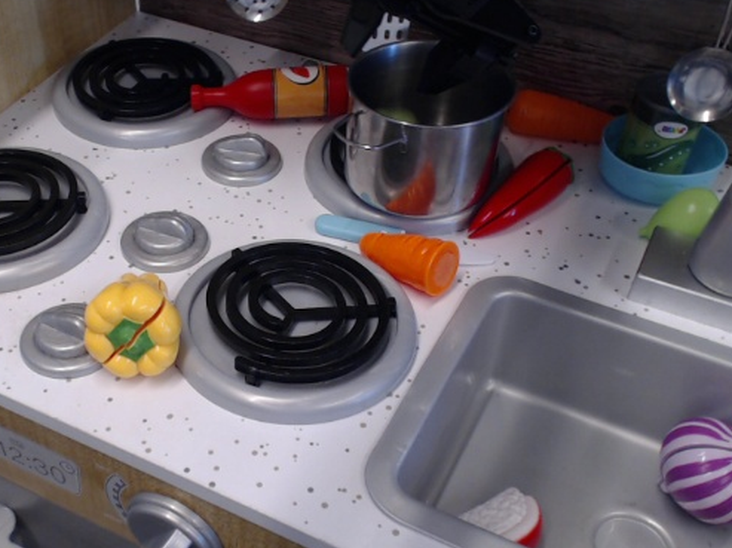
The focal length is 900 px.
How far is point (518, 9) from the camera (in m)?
0.447
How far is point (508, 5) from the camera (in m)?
0.446
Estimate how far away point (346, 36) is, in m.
0.473
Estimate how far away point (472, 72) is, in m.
0.467
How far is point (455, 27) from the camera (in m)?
0.455
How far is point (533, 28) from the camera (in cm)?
44.8
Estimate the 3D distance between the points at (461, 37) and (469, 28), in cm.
0.6
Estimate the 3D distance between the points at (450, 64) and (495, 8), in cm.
3.6
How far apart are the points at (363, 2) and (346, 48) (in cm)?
4.3
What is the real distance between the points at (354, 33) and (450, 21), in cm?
4.9
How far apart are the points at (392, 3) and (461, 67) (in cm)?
4.9
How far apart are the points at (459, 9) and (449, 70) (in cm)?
4.4
